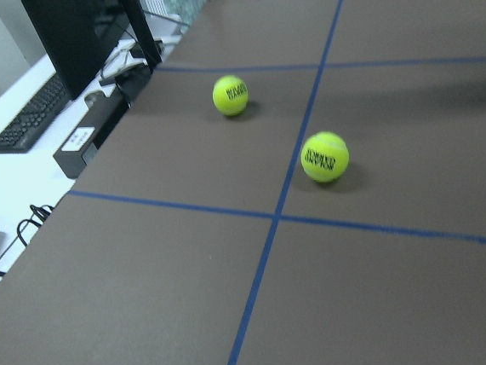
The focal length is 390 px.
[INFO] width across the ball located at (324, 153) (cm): 6.7
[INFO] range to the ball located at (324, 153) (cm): 55.8
